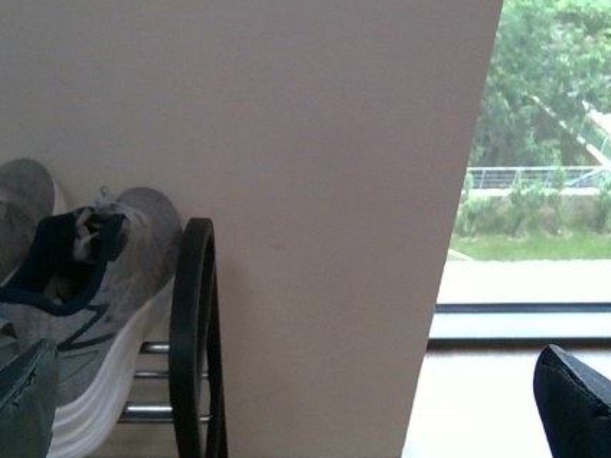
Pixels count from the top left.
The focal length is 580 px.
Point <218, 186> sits 52.6 centimetres from the camera.
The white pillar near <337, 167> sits 52.9 centimetres from the camera.
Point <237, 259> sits 57.2 centimetres from the camera.
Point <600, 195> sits 106.5 centimetres from the camera.
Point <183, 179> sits 51.9 centimetres from the camera.
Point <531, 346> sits 119.5 centimetres from the camera.
